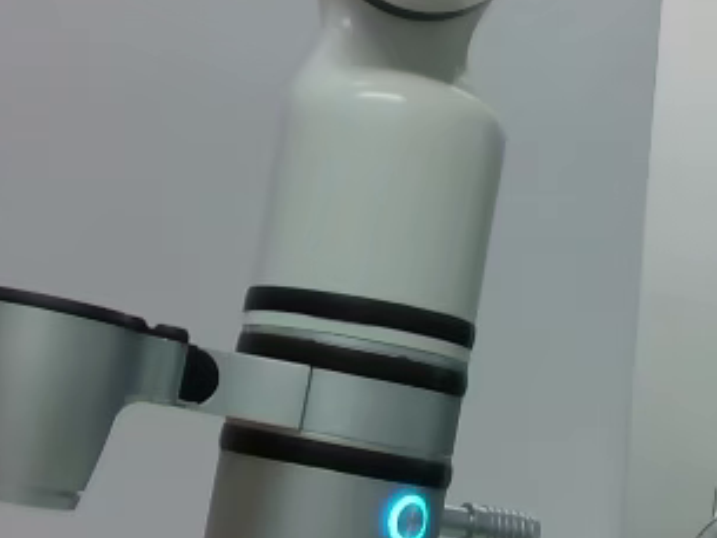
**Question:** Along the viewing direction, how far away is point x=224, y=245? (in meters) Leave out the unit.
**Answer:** 0.847

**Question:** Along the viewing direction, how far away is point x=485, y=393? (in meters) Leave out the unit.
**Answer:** 0.827

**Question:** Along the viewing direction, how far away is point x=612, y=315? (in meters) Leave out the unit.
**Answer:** 0.822

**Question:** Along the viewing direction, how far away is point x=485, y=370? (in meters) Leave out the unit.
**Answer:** 0.827

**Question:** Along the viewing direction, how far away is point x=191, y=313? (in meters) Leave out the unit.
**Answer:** 0.849

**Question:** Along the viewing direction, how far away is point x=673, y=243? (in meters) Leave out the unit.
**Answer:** 2.350

